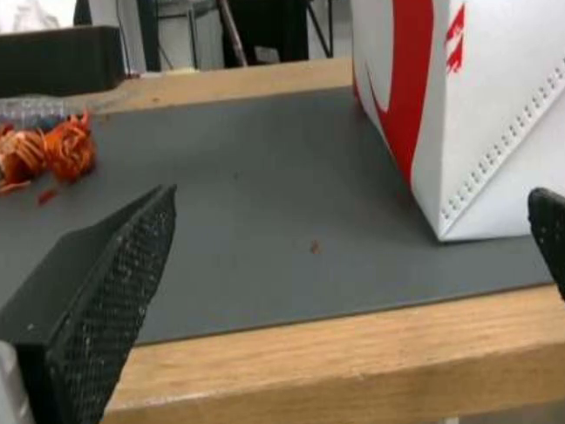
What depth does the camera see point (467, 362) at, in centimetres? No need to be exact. 15 centimetres
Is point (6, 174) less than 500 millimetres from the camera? yes
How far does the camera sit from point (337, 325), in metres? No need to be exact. 0.17 metres
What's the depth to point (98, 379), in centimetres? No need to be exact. 9 centimetres
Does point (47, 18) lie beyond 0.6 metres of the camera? yes
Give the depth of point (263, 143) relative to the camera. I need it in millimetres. 386 millimetres
